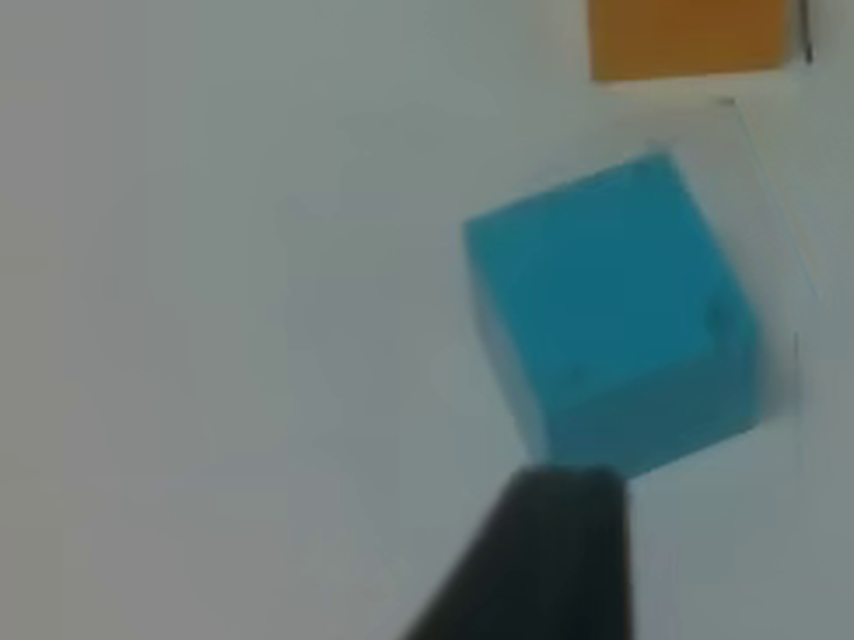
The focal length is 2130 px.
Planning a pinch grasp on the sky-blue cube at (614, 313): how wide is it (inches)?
Looks like 1.7 in.
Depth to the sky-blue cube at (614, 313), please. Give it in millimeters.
Approximately 367 mm.
